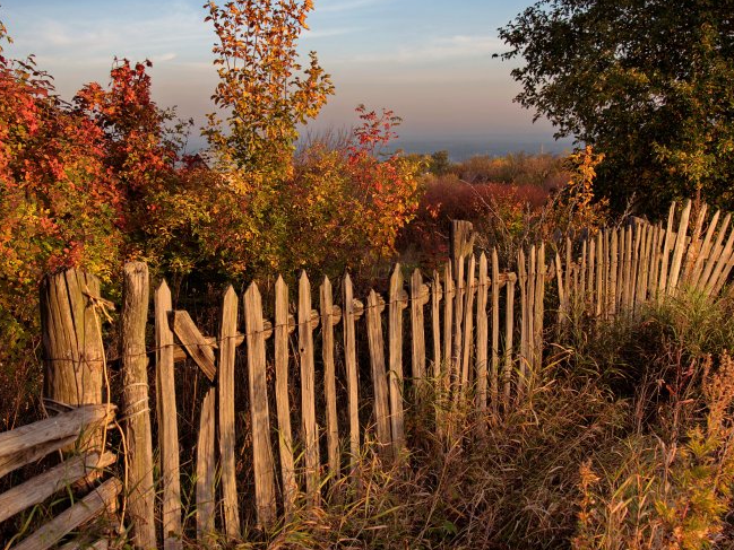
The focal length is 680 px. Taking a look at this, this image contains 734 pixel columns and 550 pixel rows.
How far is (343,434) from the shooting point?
3.47m

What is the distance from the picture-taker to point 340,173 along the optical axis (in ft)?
25.1

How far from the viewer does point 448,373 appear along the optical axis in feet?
12.9

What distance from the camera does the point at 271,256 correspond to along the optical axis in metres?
6.29

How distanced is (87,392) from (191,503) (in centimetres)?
72

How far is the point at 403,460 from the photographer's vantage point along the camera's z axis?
3.43 meters

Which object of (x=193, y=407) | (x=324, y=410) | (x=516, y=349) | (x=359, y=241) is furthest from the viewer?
(x=359, y=241)

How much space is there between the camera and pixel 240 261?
20.8 feet

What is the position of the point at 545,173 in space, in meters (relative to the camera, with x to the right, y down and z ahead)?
(4.49, -2.56, 16.73)

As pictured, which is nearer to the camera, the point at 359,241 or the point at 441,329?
the point at 441,329

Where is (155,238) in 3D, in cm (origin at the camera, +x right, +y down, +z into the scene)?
(-197, -34, 642)

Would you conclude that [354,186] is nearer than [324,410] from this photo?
No

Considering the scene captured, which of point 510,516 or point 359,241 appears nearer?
point 510,516

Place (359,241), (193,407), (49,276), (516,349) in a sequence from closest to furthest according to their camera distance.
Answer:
(49,276) < (193,407) < (516,349) < (359,241)

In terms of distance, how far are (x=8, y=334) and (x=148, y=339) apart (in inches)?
37.4

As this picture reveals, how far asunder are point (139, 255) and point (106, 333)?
8.44 ft

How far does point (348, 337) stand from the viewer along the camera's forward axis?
127 inches

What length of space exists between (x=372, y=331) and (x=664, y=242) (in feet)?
12.8

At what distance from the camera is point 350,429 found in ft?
11.0

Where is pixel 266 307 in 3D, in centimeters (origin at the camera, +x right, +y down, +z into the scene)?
(-90, 29, 616)

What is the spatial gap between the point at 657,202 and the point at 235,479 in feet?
22.7

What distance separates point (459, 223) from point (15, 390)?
284 centimetres

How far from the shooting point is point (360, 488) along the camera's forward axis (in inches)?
128
